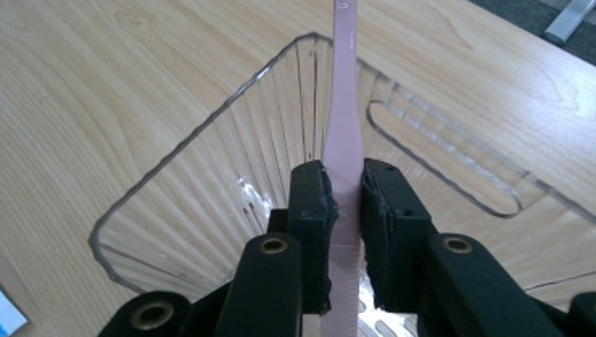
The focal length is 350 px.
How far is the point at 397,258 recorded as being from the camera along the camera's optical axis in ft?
0.247

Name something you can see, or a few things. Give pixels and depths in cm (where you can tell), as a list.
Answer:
- pink toothbrush [343, 129]: 9.2 cm
- clear ribbed plastic holder [213, 186]

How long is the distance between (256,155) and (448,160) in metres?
0.121

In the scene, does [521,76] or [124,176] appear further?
[521,76]

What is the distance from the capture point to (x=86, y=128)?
0.239 meters

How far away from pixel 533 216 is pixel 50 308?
271 millimetres

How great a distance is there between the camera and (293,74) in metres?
0.253

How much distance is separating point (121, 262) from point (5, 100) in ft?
0.513

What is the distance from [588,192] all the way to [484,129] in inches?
2.76

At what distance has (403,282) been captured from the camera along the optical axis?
0.251 feet

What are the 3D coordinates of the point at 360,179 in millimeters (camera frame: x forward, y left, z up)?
(93, -17, -3)

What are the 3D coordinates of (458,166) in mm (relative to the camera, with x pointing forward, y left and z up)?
(214, -100, 1)

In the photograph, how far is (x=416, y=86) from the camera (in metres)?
0.244

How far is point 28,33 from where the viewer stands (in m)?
0.284

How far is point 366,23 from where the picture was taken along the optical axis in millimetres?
274

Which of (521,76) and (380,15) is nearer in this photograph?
(521,76)

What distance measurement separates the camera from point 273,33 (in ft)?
0.896

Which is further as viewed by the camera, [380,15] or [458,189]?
[380,15]
